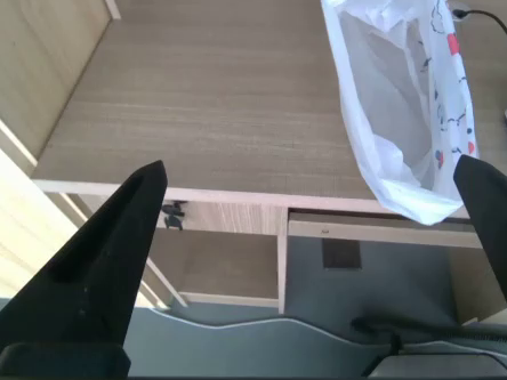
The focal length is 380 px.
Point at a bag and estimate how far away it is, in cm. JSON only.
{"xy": [402, 77], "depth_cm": 52.9}
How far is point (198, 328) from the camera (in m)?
1.051
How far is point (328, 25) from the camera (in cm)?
47.5
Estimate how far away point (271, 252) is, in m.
1.042
